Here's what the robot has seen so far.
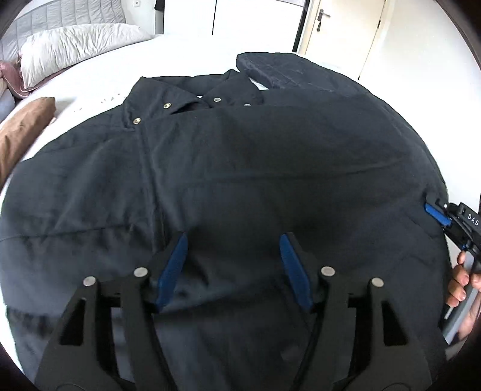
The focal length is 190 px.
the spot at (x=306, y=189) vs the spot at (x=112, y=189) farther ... the spot at (x=306, y=189)
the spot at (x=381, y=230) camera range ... 0.156 m
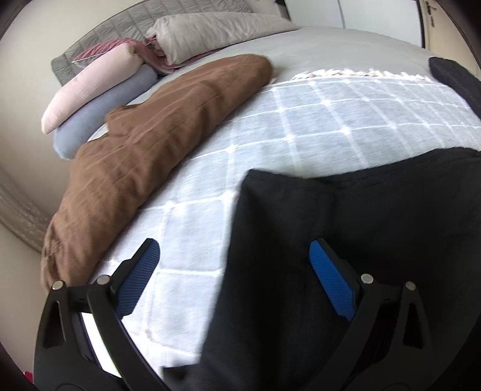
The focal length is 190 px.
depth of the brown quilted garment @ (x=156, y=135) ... 0.216 m
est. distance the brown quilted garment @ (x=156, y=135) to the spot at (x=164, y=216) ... 0.106 m
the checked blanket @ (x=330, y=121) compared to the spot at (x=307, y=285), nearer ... the spot at (x=307, y=285)
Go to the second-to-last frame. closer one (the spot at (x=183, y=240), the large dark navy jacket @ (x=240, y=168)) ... the spot at (x=183, y=240)
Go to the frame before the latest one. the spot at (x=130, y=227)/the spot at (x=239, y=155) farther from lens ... the spot at (x=239, y=155)
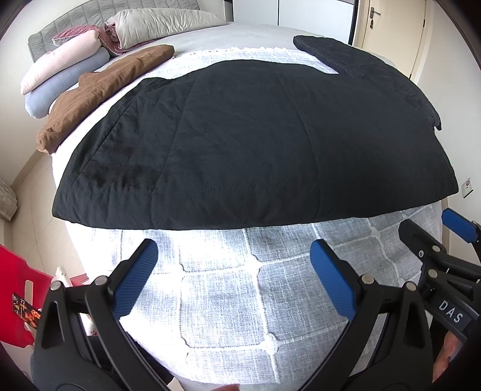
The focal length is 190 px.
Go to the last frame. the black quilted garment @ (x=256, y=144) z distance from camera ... 0.180 m
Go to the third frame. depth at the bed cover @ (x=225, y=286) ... 0.149 m
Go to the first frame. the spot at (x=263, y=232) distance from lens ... 0.141 m
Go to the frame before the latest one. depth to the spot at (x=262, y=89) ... 0.286 m
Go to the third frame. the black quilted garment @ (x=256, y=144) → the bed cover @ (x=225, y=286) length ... 0.136 m
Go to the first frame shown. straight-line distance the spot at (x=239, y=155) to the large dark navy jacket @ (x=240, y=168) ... 0.015 m
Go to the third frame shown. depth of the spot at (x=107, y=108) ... 0.350 m
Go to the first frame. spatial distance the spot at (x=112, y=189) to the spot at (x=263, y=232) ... 0.137 m
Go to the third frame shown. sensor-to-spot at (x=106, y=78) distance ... 0.378 m
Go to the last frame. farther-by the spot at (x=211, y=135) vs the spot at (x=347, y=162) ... 0.033 m
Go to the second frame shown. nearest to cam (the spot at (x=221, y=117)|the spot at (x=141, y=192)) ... the spot at (x=141, y=192)
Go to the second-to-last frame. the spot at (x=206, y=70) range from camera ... 0.321 m
